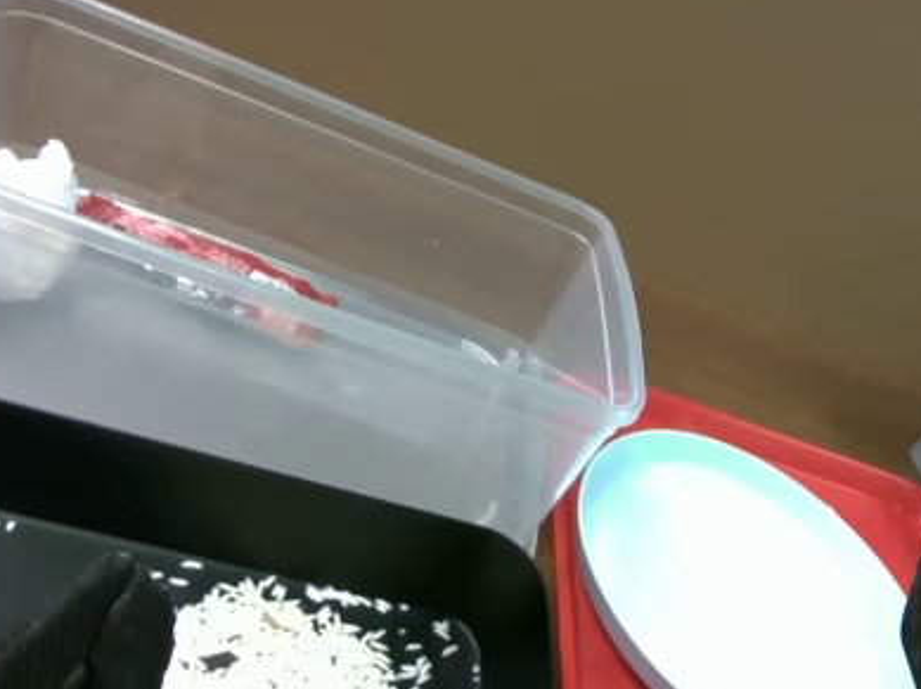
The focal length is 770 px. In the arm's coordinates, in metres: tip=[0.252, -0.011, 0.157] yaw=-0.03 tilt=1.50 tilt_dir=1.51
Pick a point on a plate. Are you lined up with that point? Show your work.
Plate: pixel (744, 593)
Where the gripper would land if it went straight down: below the image
Gap right in the image ≈ 0.182 m
Gap up in the image ≈ 0.187 m
Image right, in the arm's axes = (cos(yaw), sin(yaw)) = (cos(-0.03), sin(-0.03)) = (1.000, -0.030)
Image up, in the arm's axes = (-sin(yaw), cos(yaw)) = (0.030, 1.000)
Move = gap right · image right + gap up · image up = 0.182 · (1.000, -0.030) + 0.187 · (0.030, 1.000) = (0.188, 0.182) m
Goal = tip + move = (0.252, -0.011) + (0.188, 0.182) = (0.440, 0.171) m
Length of the move = √(0.188² + 0.182²) = 0.262 m
Lined up (within 0.02 m)? 0.262 ≥ 0.02, so no
